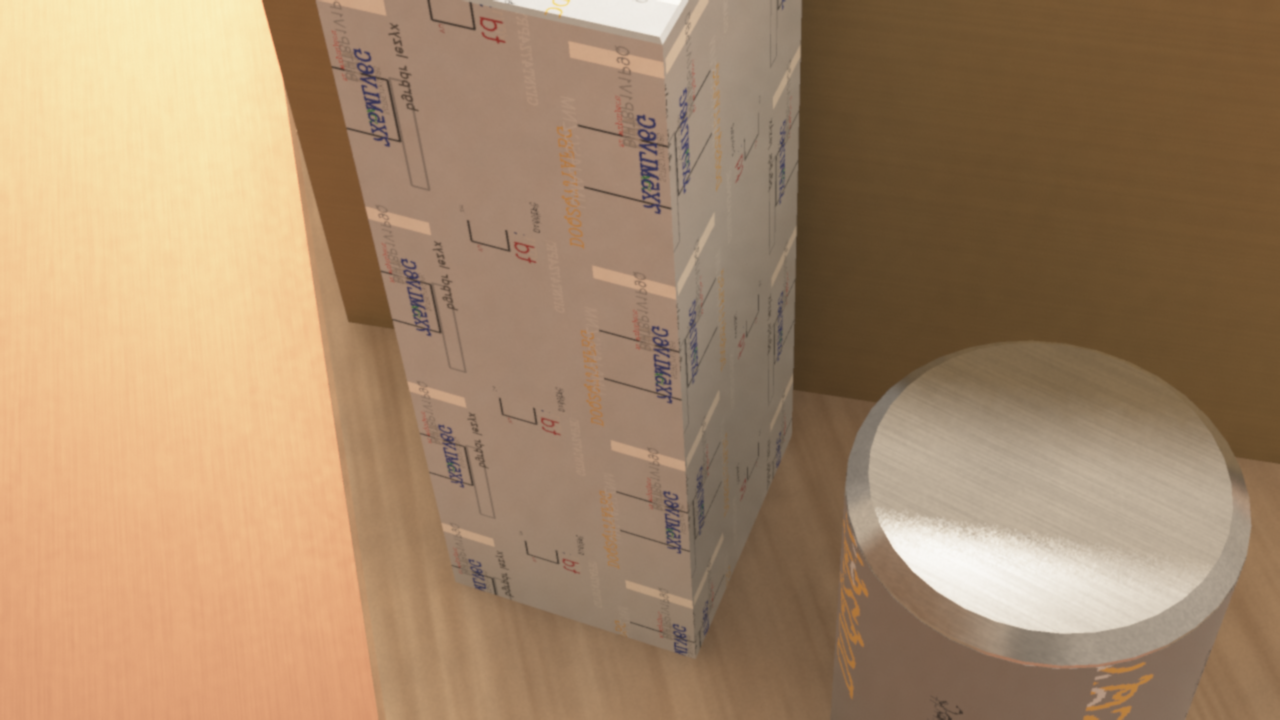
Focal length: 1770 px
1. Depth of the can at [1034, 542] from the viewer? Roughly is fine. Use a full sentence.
The can at [1034, 542] has a depth from the camera of 32cm.
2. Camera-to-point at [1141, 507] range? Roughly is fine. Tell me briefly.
The point at [1141, 507] appears at a camera distance of 32cm.
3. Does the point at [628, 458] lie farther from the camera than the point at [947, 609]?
Yep.
